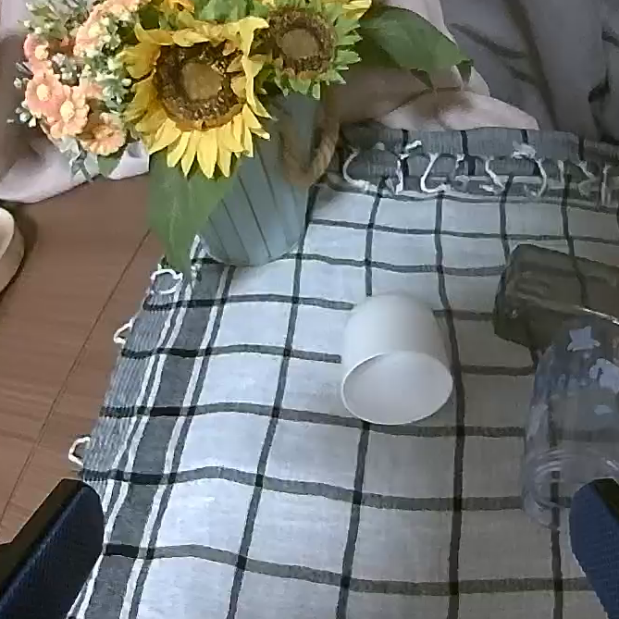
distance camera the white cup at (396, 364)
1: 60in
2: 13in
3: 28in
2
